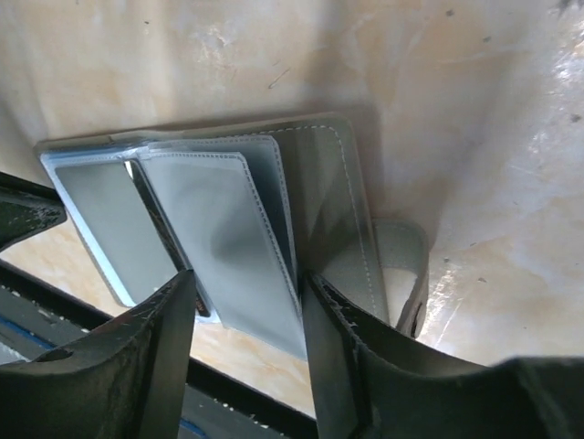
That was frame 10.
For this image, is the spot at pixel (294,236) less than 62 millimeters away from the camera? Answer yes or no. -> No.
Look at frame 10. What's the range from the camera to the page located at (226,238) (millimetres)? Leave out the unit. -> 146
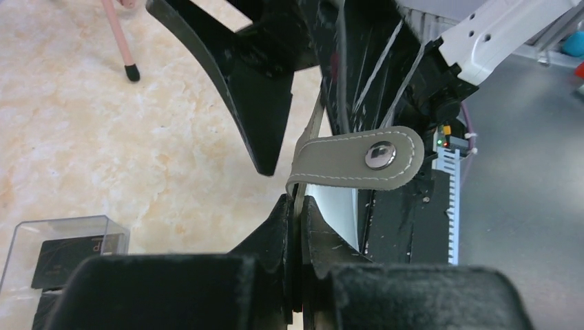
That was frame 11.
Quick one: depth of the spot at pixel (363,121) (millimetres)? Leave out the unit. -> 143
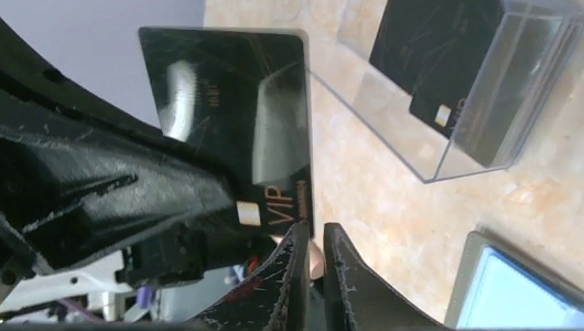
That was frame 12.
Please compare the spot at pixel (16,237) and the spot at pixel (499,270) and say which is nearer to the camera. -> spot at pixel (16,237)
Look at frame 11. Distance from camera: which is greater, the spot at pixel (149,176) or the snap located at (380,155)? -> spot at pixel (149,176)
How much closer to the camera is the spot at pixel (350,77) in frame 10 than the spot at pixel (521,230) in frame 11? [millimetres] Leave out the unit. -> 325
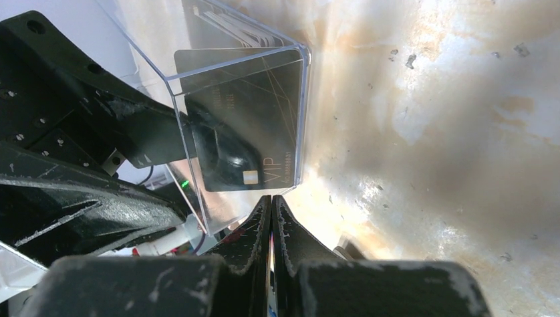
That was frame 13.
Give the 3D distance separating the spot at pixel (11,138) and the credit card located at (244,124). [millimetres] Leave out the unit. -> 116
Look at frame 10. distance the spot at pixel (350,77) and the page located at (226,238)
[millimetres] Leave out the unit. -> 71
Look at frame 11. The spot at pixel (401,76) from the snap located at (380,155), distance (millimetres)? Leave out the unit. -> 82
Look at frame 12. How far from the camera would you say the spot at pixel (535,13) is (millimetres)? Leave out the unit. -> 194
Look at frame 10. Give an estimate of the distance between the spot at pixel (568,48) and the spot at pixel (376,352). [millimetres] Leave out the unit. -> 79
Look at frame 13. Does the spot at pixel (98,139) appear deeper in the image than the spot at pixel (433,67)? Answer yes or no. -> Yes.
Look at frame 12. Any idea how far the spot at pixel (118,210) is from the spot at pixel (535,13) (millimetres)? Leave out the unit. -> 188
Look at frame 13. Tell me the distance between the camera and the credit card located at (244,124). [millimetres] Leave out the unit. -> 139
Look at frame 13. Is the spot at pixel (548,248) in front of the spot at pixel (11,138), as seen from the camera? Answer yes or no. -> Yes.
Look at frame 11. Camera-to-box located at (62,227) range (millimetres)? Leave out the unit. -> 370
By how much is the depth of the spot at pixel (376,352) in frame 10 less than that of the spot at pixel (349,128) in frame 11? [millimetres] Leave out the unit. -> 59
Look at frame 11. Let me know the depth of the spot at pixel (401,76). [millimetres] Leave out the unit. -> 153
